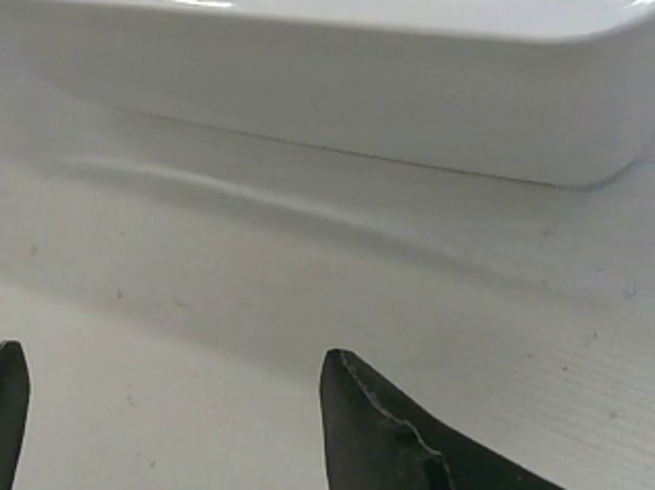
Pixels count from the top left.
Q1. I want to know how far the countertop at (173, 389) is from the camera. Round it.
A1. 38 cm

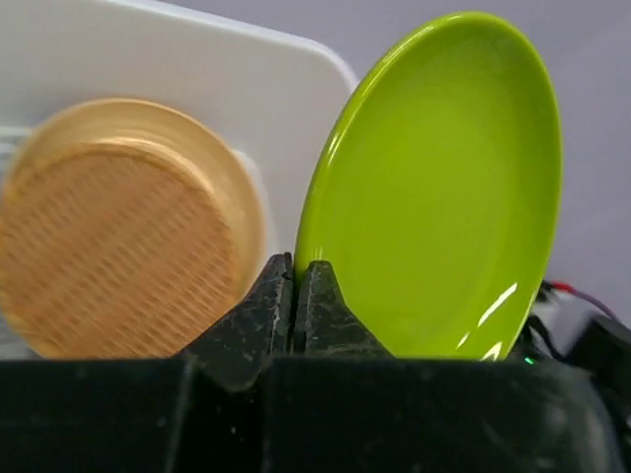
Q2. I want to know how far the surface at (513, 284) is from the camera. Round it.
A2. 22 cm

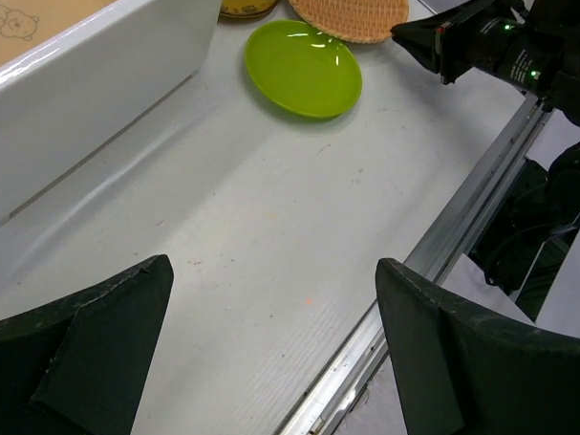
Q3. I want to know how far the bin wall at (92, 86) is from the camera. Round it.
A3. 27 cm

